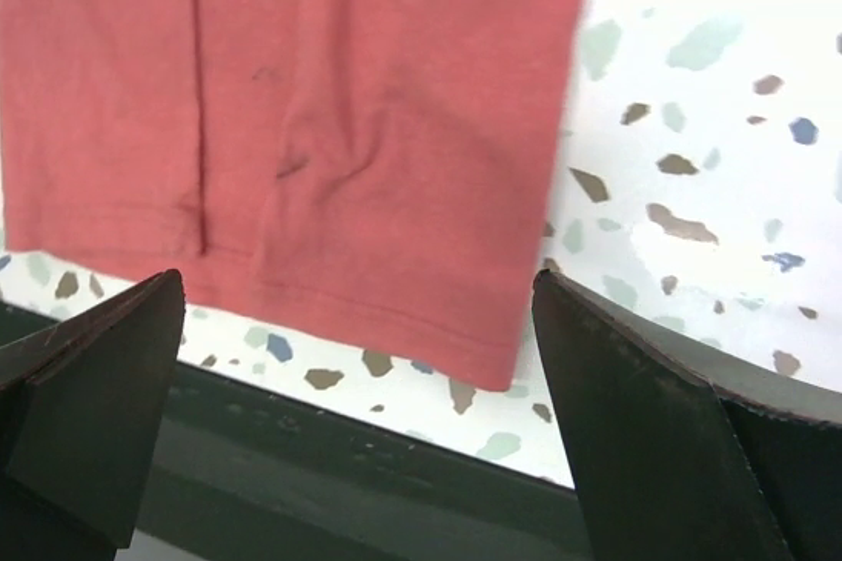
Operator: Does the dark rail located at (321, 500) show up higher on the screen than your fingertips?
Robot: No.
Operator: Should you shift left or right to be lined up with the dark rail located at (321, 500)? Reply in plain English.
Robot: The dark rail located at (321, 500)? left.
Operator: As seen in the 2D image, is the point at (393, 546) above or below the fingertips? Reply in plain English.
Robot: The point at (393, 546) appears below the fingertips in the 2D image.
